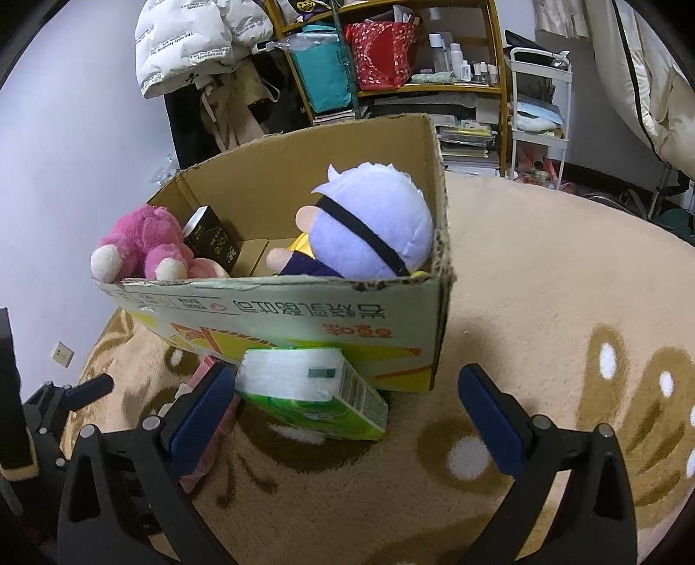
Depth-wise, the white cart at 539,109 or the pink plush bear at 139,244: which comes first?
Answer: The pink plush bear
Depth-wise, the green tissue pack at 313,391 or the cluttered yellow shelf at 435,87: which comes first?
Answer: The green tissue pack
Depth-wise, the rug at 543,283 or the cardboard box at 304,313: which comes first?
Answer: The cardboard box
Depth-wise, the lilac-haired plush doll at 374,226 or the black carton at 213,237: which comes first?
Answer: The lilac-haired plush doll
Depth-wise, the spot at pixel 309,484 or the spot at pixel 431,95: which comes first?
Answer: The spot at pixel 309,484
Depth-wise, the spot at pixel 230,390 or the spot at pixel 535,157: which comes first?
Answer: The spot at pixel 230,390
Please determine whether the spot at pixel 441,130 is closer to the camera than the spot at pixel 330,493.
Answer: No
